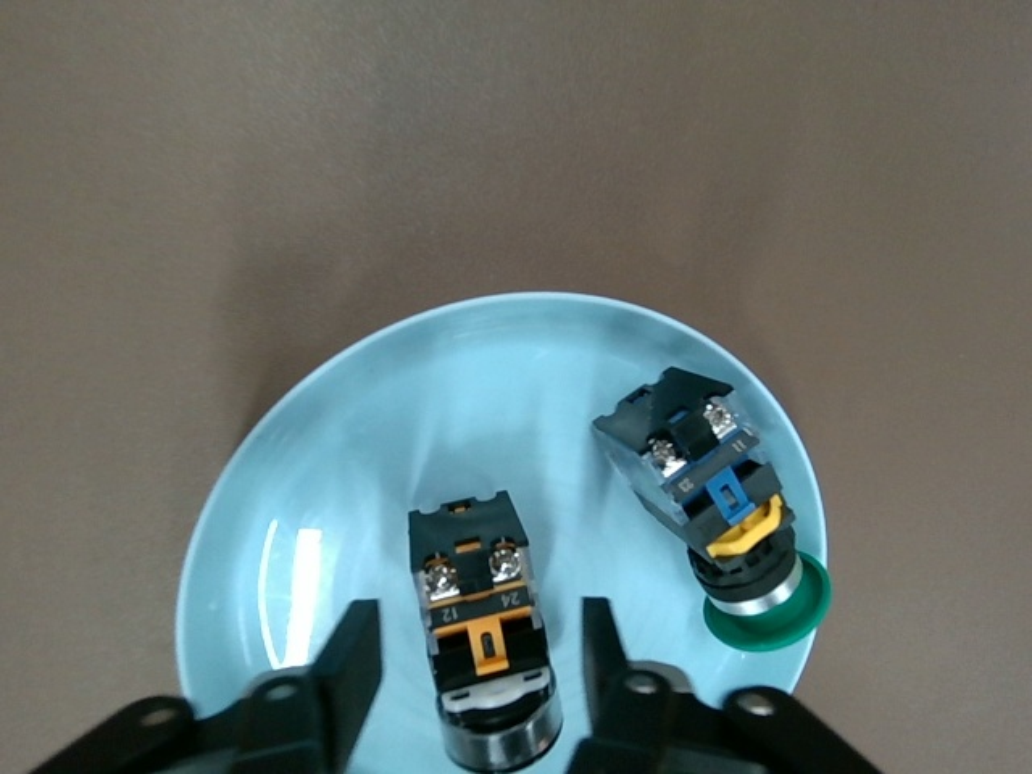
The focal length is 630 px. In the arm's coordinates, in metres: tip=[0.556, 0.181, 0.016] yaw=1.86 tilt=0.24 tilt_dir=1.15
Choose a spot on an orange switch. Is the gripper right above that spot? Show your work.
Orange switch: at (481, 621)
Spot straight below the gripper: (481, 630)
Gap right in the image ≈ 0.000 m
Gap up in the image ≈ 0.009 m
Image right, in the arm's axes = (cos(yaw), sin(yaw)) = (cos(1.86), sin(1.86)) = (-0.285, 0.958)
Image up, in the arm's axes = (-sin(yaw), cos(yaw)) = (-0.958, -0.285)
Move = gap right · image right + gap up · image up = 0.000 · (-0.285, 0.958) + 0.009 · (-0.958, -0.285) = (-0.009, -0.003) m
Target = tip + move = (0.556, 0.181) + (-0.009, -0.003) = (0.547, 0.178) m
Length of the move = √((-0.009)² + (-0.003)²) = 0.009 m
Lined up (within 0.02 m)? 0.009 < 0.02, so yes
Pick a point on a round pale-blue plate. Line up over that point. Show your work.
Round pale-blue plate: at (323, 482)
Spot straight below the gripper: (481, 630)
Gap right in the image ≈ -0.039 m
Gap up in the image ≈ 0.036 m
Image right, in the arm's axes = (cos(yaw), sin(yaw)) = (cos(1.86), sin(1.86)) = (-0.285, 0.958)
Image up, in the arm's axes = (-sin(yaw), cos(yaw)) = (-0.958, -0.285)
Move = gap right · image right + gap up · image up = -0.039 · (-0.285, 0.958) + 0.036 · (-0.958, -0.285) = (-0.023, -0.048) m
Target = tip + move = (0.556, 0.181) + (-0.023, -0.048) = (0.533, 0.133) m
Length of the move = √((-0.023)² + (-0.048)²) = 0.053 m
Lined up already (within 0.02 m)? 0.053 ≥ 0.02, so no
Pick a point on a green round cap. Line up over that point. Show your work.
Green round cap: at (771, 620)
Spot straight below the gripper: (481, 630)
Gap right in the image ≈ 0.082 m
Gap up in the image ≈ -0.007 m
Image right, in the arm's axes = (cos(yaw), sin(yaw)) = (cos(1.86), sin(1.86)) = (-0.285, 0.958)
Image up, in the arm's axes = (-sin(yaw), cos(yaw)) = (-0.958, -0.285)
Move = gap right · image right + gap up · image up = 0.082 · (-0.285, 0.958) + (-0.007) · (-0.958, -0.285) = (-0.017, 0.081) m
Target = tip + move = (0.556, 0.181) + (-0.017, 0.081) = (0.539, 0.262) m
Length of the move = √((-0.017)² + 0.081²) = 0.083 m
Lined up already (within 0.02 m)? 0.083 ≥ 0.02, so no
